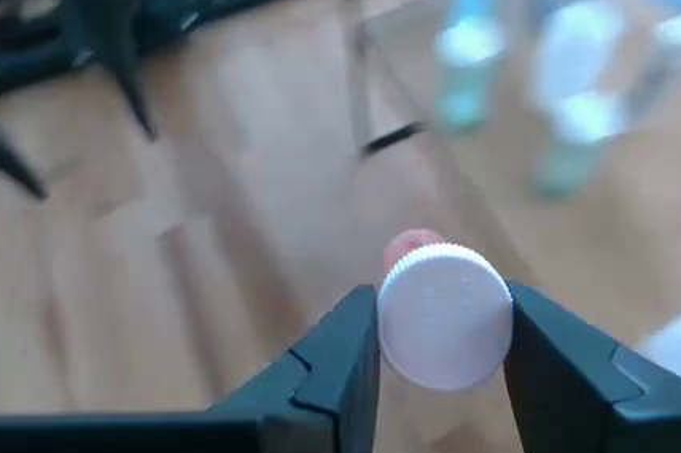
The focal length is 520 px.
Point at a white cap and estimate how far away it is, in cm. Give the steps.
Location: (444, 305)
Edges: (444, 243), (444, 390)
Size in pixels = 390 - 243 = 147 px
Actual size ≈ 2.7 cm
Distance from the camera = focal length * actual size / size in pixels = 520 * 2.7 / 147 = 9.6 cm
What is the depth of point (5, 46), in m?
0.52
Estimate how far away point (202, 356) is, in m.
0.39
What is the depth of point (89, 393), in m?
0.38
